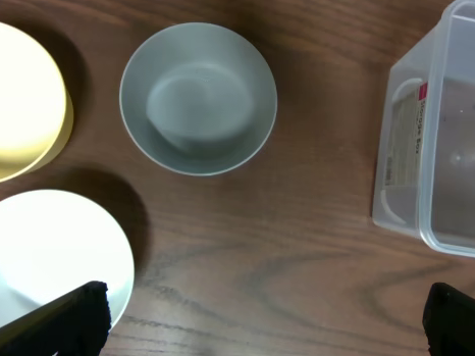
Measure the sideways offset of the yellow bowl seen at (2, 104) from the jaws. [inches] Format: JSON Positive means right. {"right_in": -8.5}
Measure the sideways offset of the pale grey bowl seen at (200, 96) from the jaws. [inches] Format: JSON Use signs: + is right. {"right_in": -2.2}
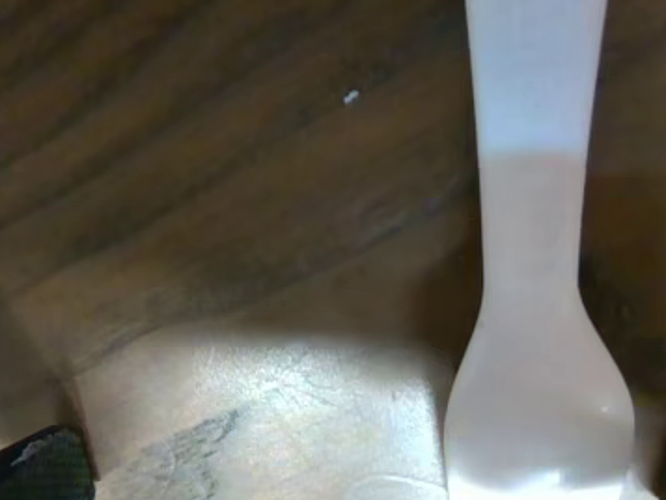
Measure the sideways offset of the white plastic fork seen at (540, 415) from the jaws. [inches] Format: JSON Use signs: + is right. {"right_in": 0.9}
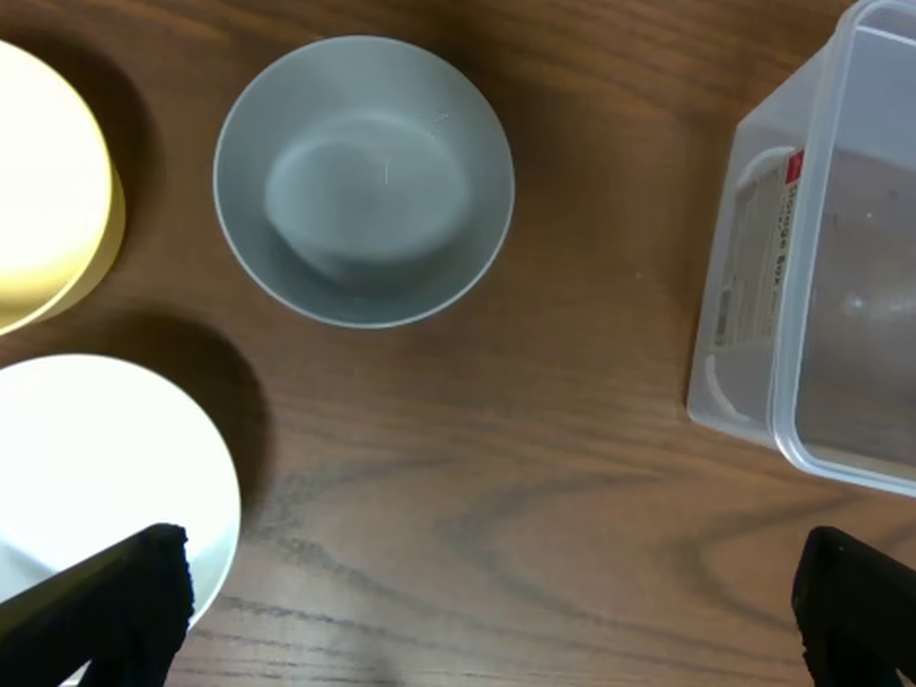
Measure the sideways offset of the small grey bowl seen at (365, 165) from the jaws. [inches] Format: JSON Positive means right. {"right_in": -2.2}
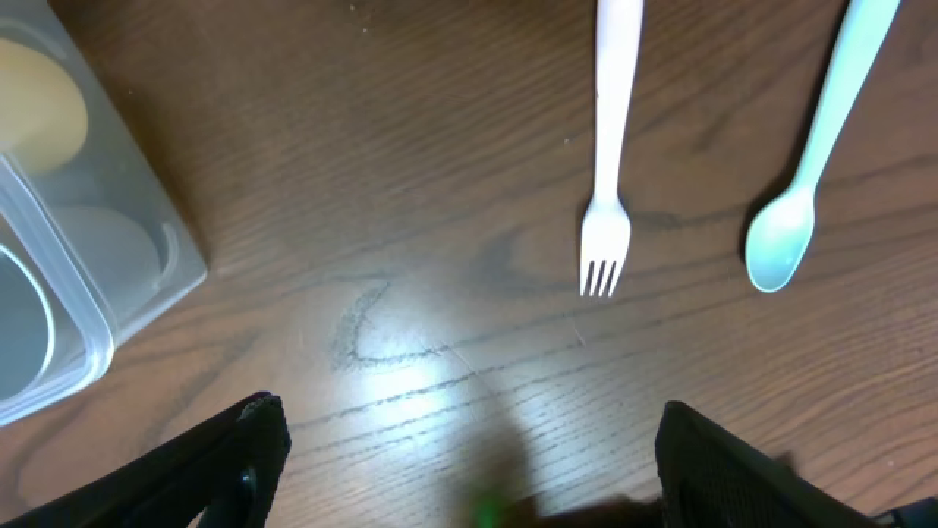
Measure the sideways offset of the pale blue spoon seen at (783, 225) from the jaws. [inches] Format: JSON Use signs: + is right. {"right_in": 6.5}
